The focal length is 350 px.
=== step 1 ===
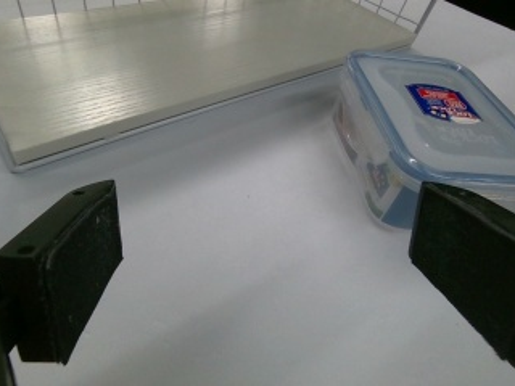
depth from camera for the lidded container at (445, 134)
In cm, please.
roughly 18.9 centimeters
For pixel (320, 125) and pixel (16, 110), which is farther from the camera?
pixel (320, 125)
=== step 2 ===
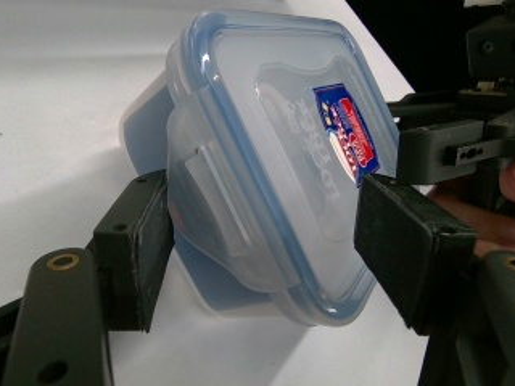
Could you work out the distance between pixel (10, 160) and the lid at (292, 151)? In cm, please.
roughly 8.7 centimeters
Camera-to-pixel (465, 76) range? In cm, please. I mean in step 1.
roughly 24.0 centimeters
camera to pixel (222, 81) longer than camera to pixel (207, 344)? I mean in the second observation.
no
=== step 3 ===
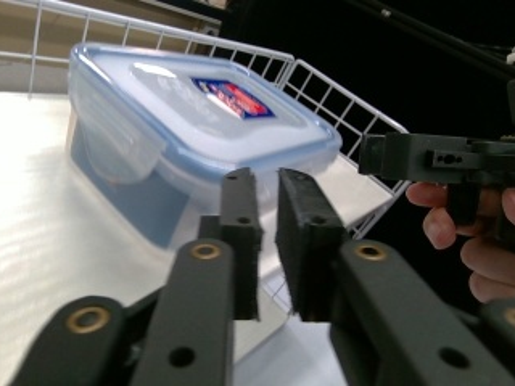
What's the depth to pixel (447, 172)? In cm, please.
roughly 17.5 centimeters
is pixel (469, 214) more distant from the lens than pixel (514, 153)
yes
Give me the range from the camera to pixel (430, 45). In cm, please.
roughly 104.1 centimeters
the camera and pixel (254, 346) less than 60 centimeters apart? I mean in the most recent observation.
yes
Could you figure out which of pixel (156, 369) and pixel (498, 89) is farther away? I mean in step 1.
pixel (498, 89)
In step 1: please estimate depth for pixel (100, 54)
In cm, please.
roughly 25.9 centimeters
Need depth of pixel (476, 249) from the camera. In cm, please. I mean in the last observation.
roughly 22.2 centimeters
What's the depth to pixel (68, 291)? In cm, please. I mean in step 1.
roughly 7.1 centimeters
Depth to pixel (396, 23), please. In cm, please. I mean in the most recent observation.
roughly 107.3 centimeters
